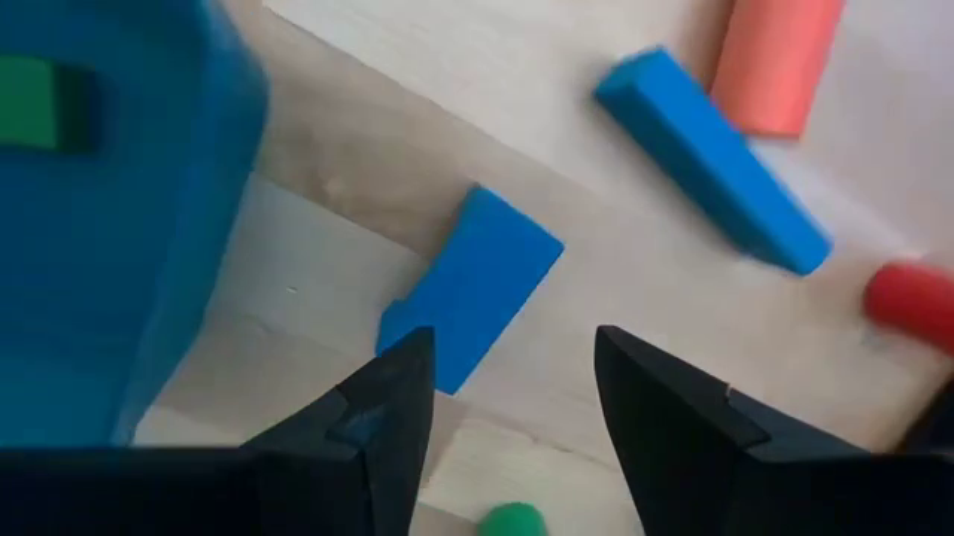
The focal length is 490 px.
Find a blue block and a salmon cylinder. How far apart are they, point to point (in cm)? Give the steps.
Blue block: pixel (470, 291), depth: about 14.6 cm
Salmon cylinder: pixel (775, 61), depth: about 14.3 cm
Offset in the image plane: about 11.3 cm
Depth offset = 14.6 - 14.3 = 0.3 cm
Distance = sqrt(offset in the image plane^2 + depth offset^2) = sqrt(11.3^2 + 0.3^2) = 11.3 cm
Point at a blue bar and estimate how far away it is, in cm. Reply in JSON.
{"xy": [716, 142], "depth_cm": 14.4}
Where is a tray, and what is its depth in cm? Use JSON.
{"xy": [105, 224], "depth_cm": 15.7}
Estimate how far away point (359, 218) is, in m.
0.17
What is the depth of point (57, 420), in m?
0.14
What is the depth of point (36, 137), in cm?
13.4
